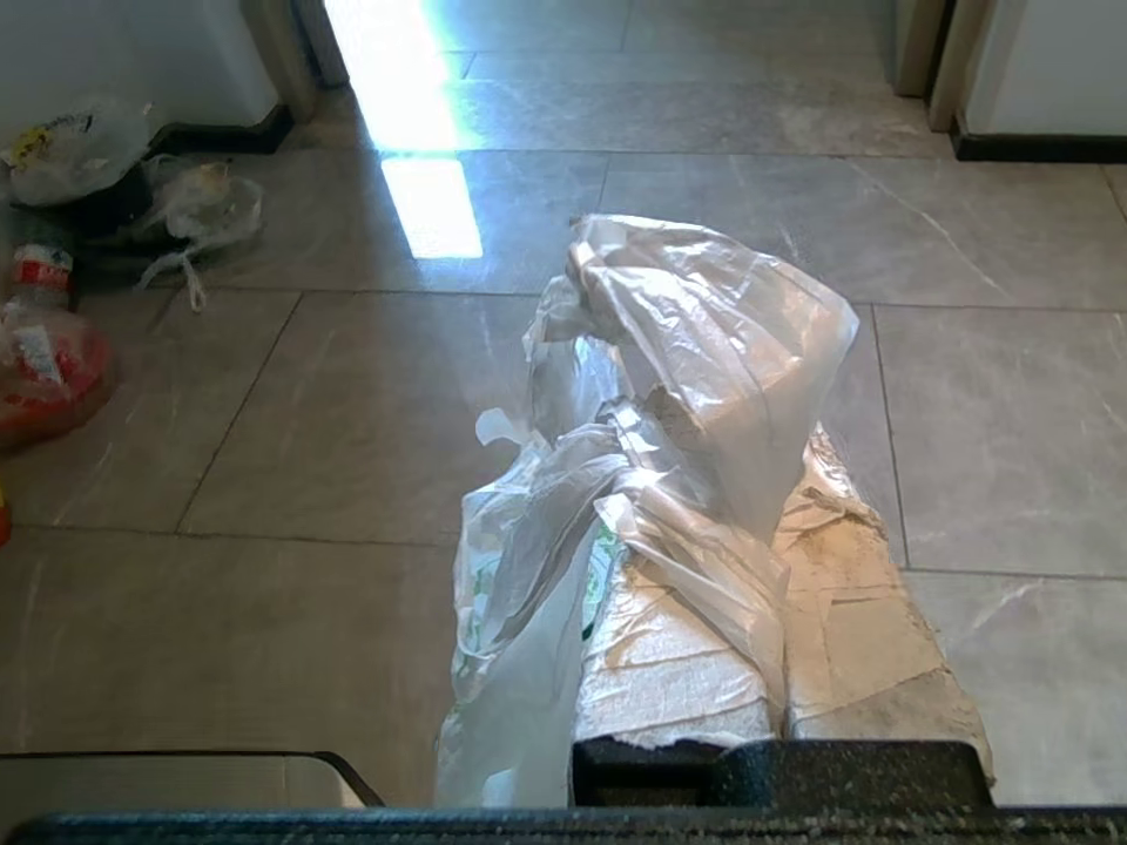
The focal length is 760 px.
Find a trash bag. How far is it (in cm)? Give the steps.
Pixel: (13, 359)
Endpoints: (12, 445), (14, 303)
Span in pixels = sqrt((14 - 12)^2 + (445 - 303)^2) = 142 px
Real span ≈ 17.1 cm
Distance from the camera = focal length * real span / span in pixels = 760 * 17.1 / 142 = 91.5 cm
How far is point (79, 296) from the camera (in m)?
1.114
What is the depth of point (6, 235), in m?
1.036
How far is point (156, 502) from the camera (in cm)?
88.3
